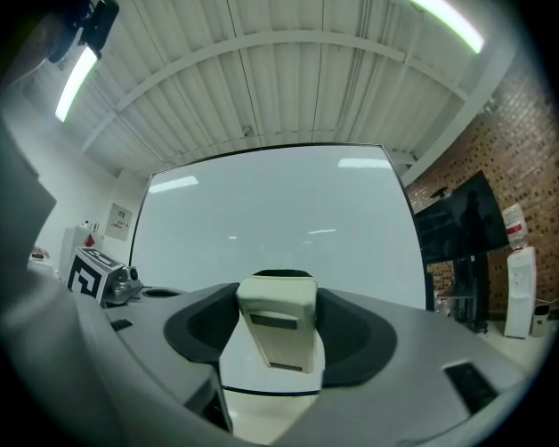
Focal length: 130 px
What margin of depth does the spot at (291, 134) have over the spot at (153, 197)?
1149mm
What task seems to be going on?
The gripper is holding a cream-coloured object in front of a whiteboard, perhaps to wipe it.
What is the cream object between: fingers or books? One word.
Fingers
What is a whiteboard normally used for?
Writing and drawing with markers
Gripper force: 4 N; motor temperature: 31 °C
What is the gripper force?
The gripper force is 4 N.
